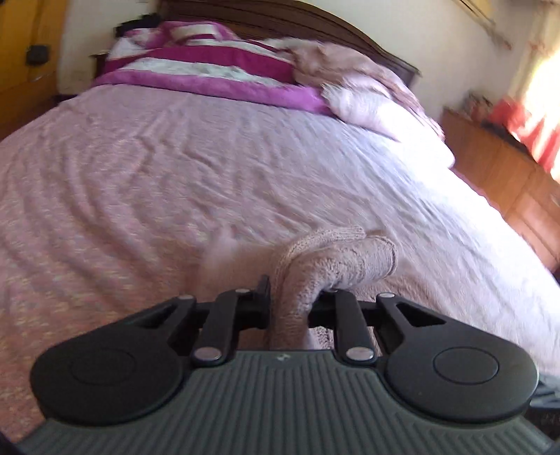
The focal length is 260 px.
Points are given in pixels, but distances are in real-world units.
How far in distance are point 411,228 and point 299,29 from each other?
5.791 feet

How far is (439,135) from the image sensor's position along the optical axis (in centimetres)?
123.8

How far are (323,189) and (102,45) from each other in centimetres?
220.8

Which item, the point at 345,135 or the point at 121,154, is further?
the point at 345,135

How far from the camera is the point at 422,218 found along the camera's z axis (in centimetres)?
48.2

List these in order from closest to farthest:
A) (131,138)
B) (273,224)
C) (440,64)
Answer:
(273,224), (131,138), (440,64)

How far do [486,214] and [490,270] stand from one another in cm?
48.4

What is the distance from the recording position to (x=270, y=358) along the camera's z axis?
2.38 inches

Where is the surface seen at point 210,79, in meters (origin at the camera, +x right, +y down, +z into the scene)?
(-0.294, -0.548, 0.919)

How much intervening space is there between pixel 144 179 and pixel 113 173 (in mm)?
54

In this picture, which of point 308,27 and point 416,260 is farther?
point 308,27

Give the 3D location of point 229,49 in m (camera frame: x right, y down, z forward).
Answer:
(-0.310, -0.942, 1.233)

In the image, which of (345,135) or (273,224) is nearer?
(273,224)

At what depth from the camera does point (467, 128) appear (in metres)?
1.748

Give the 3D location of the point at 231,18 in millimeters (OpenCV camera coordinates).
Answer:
(-371, -1392, 1416)

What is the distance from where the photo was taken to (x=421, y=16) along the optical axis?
4.842 ft

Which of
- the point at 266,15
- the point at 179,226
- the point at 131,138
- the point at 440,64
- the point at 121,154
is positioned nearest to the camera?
the point at 179,226

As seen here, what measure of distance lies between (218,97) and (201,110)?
0.243 metres

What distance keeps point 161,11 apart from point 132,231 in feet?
6.512

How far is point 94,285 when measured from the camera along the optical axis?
0.586ft

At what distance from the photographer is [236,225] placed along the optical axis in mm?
312

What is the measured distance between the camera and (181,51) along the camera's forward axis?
1.184 m

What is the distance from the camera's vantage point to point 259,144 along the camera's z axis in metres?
0.573
